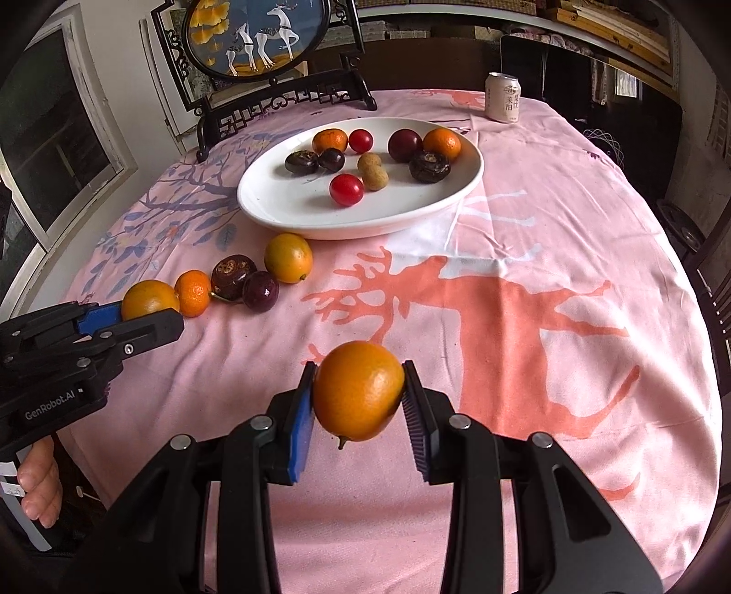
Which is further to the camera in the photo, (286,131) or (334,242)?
(286,131)

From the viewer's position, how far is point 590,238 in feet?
0.630

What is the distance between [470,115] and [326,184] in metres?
0.329

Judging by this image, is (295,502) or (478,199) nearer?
(295,502)

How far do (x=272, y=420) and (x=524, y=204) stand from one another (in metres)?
0.274

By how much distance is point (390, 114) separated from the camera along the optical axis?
44.0 centimetres

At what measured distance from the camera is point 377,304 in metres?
0.191

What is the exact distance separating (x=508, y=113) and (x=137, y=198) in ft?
4.874

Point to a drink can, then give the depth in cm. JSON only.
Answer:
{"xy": [502, 98], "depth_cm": 34.4}

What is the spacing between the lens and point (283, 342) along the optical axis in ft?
0.603

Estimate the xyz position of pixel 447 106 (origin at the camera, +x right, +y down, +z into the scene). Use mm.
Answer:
(171, -382, 445)

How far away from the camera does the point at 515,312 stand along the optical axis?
164mm

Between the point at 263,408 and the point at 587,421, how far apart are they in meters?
0.198

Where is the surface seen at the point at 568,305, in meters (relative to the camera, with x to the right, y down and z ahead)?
(0.141, 0.005, 0.154)

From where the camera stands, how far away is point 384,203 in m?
0.250

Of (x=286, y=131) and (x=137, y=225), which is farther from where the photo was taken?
(x=286, y=131)

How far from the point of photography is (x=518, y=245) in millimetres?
200

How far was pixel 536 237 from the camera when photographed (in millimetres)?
203
